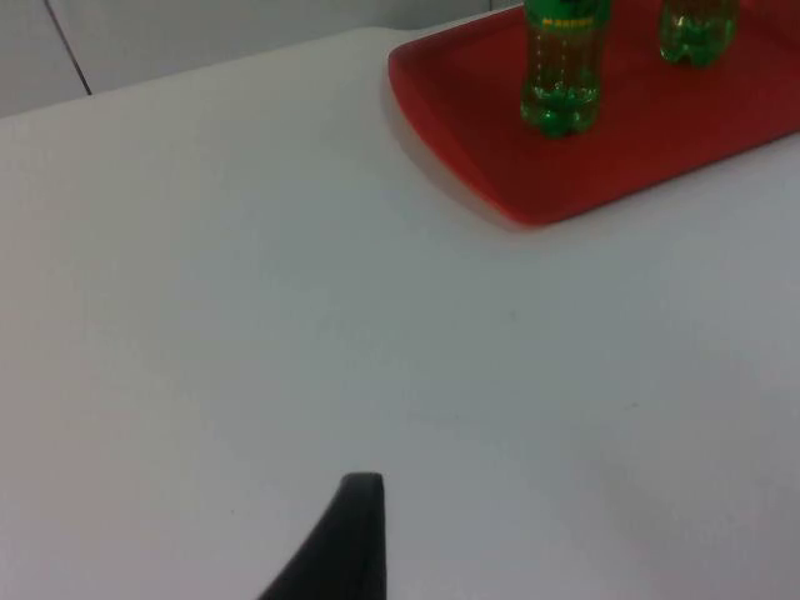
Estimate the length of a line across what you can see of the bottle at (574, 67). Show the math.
True size ≈ 5.4 cm
Endpoints: (528, 66), (600, 69)
Apparent size = √((600 − 528)² + (69 − 66)²) = 72 px
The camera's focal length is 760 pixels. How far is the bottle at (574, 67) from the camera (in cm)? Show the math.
Distance from the camera = focal length × true size ÷ apparent size = 760 × 5.4 ÷ 72 = 57.0 cm
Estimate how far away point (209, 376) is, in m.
0.49
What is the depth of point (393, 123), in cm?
65.1
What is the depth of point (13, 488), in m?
0.46
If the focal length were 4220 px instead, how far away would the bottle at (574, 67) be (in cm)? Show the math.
Distance from the camera = focal length × true size ÷ apparent size = 4220 × 5.4 ÷ 72 = 316.5 cm
